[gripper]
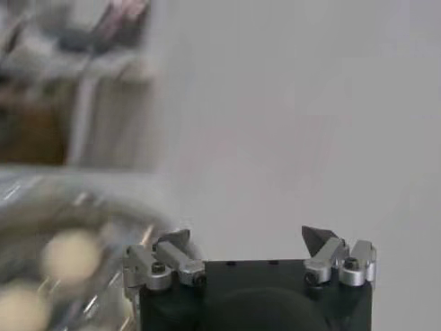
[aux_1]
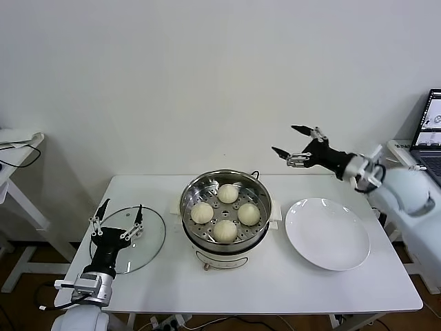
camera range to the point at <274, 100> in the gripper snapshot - 56.7 centimeters.
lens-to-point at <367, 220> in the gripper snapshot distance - 42.2 centimeters.
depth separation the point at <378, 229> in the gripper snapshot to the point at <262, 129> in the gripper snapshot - 16.4 centimeters.
